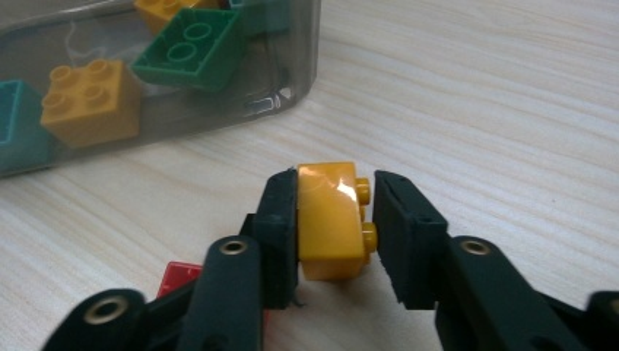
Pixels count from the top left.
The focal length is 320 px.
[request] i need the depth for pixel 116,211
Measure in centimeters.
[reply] 13.7 cm
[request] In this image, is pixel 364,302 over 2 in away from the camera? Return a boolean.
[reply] True
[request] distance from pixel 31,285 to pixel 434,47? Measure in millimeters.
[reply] 218 mm
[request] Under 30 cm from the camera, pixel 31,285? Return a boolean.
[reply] True
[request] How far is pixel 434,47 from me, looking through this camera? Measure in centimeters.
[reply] 17.6 cm
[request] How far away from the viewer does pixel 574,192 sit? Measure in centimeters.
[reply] 12.9 cm
